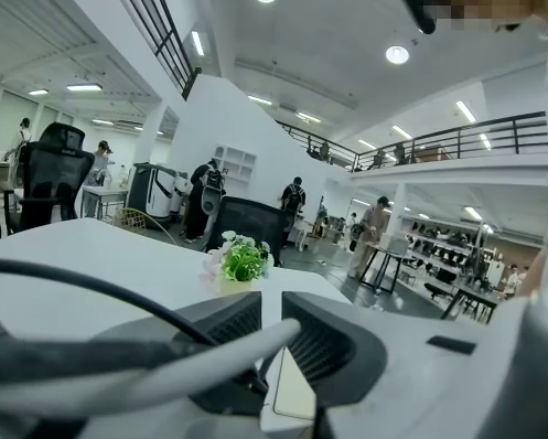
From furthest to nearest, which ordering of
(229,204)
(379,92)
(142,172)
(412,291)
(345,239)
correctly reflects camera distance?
1. (345,239)
2. (379,92)
3. (412,291)
4. (142,172)
5. (229,204)

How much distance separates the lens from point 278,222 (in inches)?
46.09

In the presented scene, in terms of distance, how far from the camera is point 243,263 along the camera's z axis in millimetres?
413

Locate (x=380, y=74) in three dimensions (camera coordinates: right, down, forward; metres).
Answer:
(3.333, -4.398, 3.494)

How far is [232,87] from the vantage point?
129.53 inches

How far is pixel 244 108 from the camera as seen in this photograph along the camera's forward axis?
3.42 m

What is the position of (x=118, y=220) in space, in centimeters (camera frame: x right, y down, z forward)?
(-273.4, 5.5, 228.6)

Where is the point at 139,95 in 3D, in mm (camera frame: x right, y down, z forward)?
(-3064, -2765, 2529)

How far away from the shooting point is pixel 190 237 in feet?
8.91

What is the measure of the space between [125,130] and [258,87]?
5.79 m

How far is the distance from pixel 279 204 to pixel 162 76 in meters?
3.60

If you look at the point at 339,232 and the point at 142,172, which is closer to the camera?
the point at 142,172

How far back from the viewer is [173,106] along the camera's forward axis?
283.7cm

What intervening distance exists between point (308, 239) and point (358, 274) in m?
1.49

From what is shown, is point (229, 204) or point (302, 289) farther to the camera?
point (229, 204)

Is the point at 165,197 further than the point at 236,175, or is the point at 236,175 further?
the point at 236,175

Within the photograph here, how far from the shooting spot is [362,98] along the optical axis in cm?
495.0

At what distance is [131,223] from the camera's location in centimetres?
230.9

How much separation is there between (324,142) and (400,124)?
3209 mm

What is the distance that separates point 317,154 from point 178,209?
193.43 inches

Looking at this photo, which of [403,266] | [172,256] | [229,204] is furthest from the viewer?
[403,266]

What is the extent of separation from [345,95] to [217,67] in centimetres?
480.6

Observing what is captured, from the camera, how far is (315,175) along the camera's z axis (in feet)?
13.45
